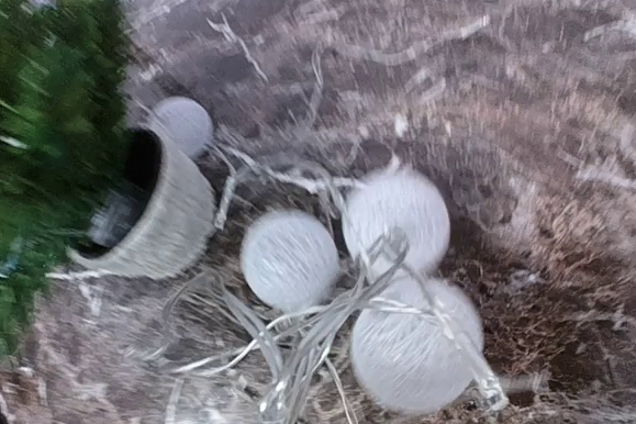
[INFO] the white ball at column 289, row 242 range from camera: 9 inches.
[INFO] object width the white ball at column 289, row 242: 2 inches.
